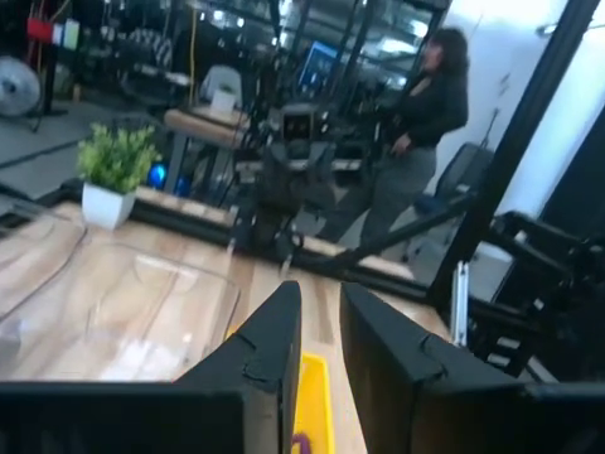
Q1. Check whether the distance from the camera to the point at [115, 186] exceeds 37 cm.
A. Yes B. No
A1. A

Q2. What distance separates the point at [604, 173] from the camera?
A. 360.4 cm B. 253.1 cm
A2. B

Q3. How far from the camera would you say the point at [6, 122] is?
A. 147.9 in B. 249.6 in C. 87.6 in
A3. A

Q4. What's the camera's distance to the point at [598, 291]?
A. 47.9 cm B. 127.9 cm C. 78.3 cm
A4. C

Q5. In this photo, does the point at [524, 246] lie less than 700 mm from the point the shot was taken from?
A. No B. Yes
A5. A

